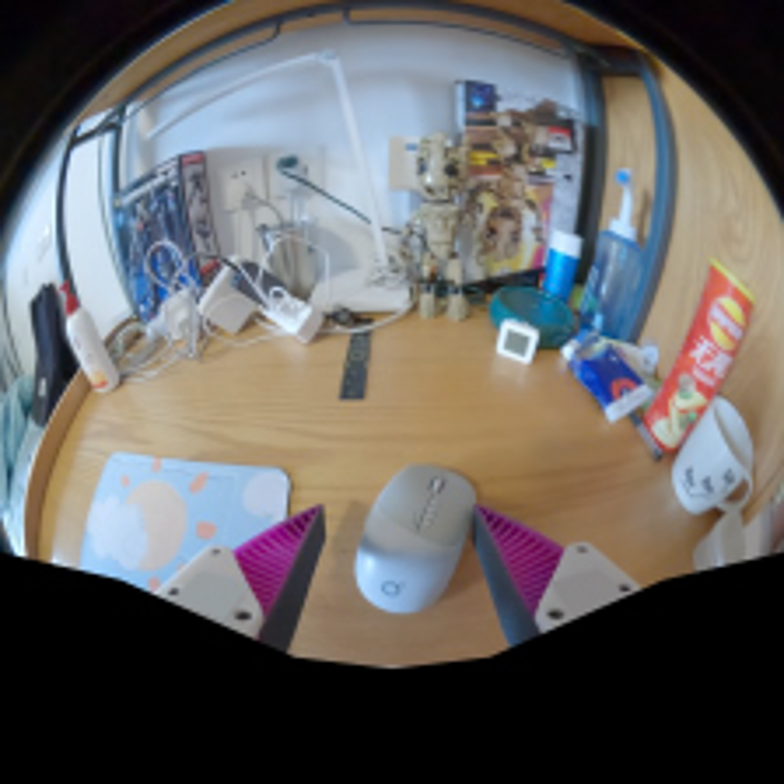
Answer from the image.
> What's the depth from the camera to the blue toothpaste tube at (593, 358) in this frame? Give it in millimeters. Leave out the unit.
307
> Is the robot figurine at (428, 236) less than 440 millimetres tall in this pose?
yes
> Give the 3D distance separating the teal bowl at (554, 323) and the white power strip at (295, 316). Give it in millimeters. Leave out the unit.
332
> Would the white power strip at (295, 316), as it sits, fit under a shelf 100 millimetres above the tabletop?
yes
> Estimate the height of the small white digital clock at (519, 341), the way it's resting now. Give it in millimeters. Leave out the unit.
44
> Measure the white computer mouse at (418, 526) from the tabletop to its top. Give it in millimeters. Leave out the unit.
40
